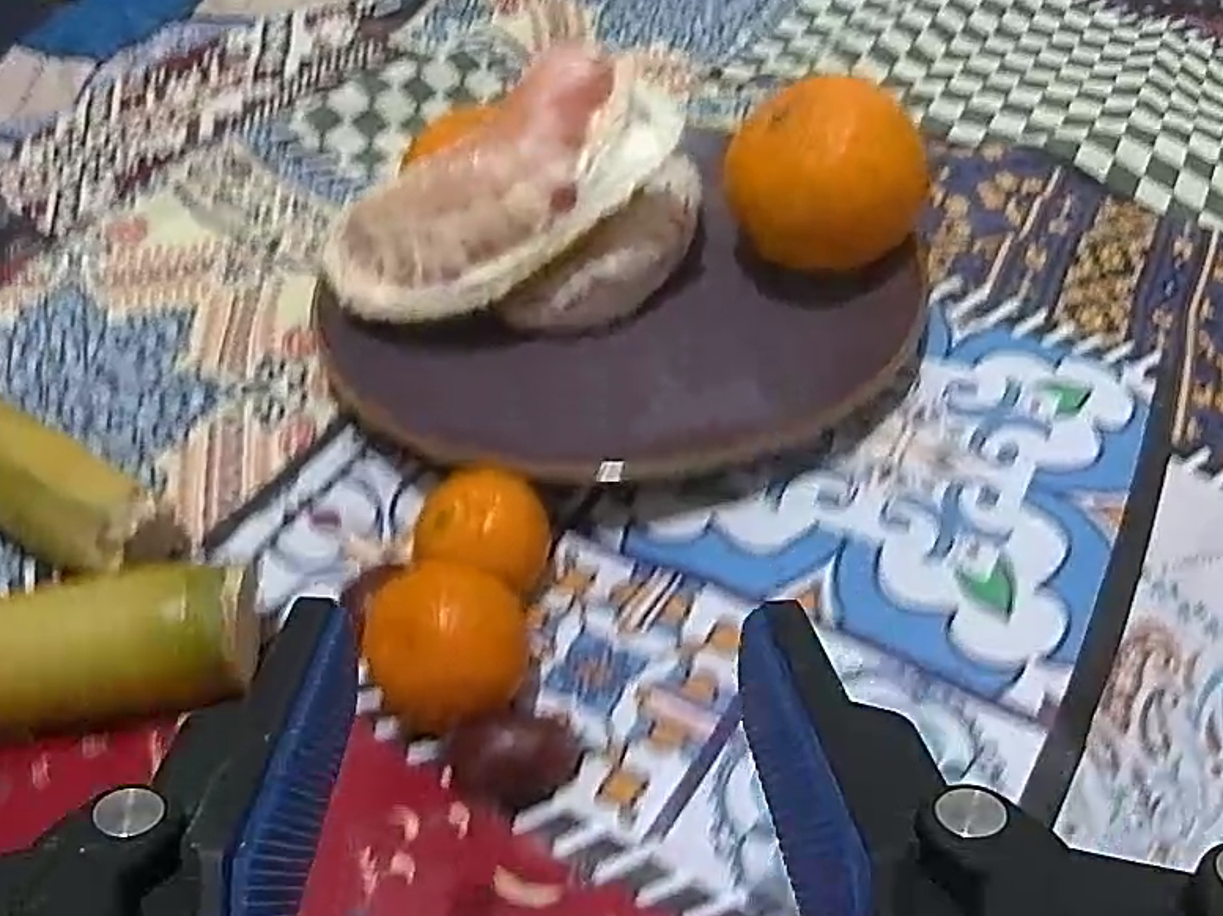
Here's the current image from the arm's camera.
| the peeled pomelo segment at <476, 217> max extent | 11.3 centimetres |
| camera range to the large round orange at <825, 169> | 27.4 centimetres |
| distance the dark purple plate at <738, 361> to the large round orange at <825, 169> | 6.3 centimetres |
